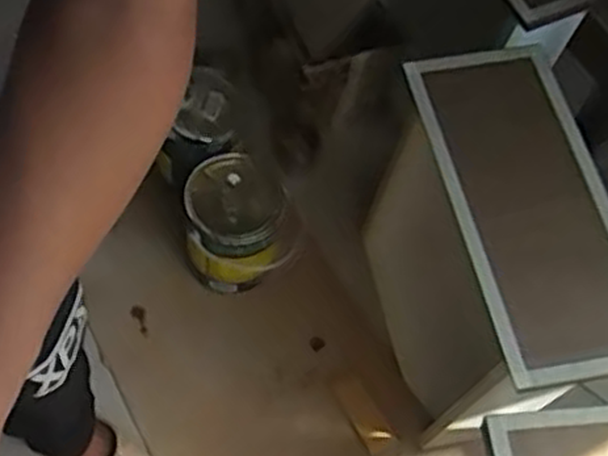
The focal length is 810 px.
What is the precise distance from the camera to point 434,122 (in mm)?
1097

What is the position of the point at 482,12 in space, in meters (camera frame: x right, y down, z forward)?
(0.257, -0.314, 1.264)

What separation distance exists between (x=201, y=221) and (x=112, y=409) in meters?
0.360

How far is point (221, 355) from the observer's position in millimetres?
1411

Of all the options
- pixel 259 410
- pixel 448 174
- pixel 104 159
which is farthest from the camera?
pixel 259 410

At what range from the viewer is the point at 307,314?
1.458 metres

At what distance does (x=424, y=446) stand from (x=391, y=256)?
0.398 meters

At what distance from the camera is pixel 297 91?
4.953ft

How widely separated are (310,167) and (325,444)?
52.6 cm

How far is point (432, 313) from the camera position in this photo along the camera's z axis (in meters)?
1.508

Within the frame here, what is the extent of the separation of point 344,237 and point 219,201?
1.013 ft

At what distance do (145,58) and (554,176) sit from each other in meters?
0.875

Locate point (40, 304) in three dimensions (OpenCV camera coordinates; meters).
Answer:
(-0.133, 0.038, 0.392)

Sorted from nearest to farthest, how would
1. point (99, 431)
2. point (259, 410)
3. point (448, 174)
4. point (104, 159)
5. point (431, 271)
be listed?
point (104, 159)
point (448, 174)
point (99, 431)
point (259, 410)
point (431, 271)

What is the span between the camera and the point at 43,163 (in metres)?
0.369

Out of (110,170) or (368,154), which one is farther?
(368,154)

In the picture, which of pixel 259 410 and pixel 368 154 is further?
pixel 368 154

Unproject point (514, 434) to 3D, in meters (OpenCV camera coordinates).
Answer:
(0.228, 0.227, 0.909)

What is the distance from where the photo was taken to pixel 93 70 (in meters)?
0.357

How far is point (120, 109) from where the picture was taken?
36.1 centimetres

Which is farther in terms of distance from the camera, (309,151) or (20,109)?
(309,151)

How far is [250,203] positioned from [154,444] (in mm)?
435

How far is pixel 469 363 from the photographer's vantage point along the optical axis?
4.712ft
